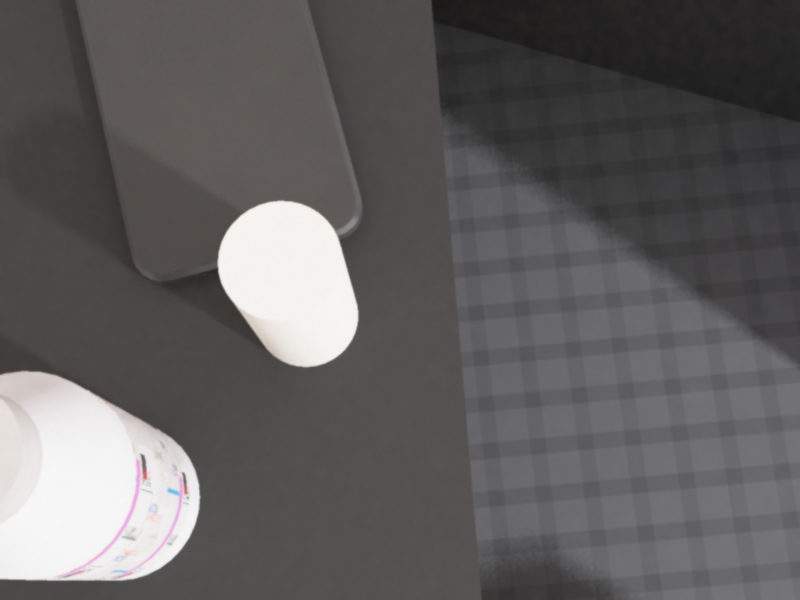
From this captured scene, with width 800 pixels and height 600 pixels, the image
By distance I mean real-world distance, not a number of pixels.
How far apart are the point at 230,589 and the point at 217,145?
0.468ft

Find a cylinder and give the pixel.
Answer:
(290, 282)

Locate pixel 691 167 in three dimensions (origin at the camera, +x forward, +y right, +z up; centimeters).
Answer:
(61.0, 15.3, 6.9)

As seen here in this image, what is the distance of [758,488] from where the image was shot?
1.869 feet

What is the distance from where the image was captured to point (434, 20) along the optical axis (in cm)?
62.9

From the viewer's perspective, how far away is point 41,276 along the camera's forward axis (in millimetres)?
384

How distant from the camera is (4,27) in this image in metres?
0.406

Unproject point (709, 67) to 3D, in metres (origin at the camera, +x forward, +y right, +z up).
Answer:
(0.585, 0.155, 0.117)

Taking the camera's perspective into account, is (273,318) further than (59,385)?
Yes

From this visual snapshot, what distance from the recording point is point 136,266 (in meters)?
0.377

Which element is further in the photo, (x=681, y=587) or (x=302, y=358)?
(x=681, y=587)

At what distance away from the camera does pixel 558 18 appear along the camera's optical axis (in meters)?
0.585

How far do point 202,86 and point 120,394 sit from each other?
0.106 metres

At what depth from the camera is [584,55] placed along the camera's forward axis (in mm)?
614

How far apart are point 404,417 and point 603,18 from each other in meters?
0.285

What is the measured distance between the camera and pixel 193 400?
14.67 inches

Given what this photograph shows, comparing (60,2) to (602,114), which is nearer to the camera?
(60,2)

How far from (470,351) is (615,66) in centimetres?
17.0
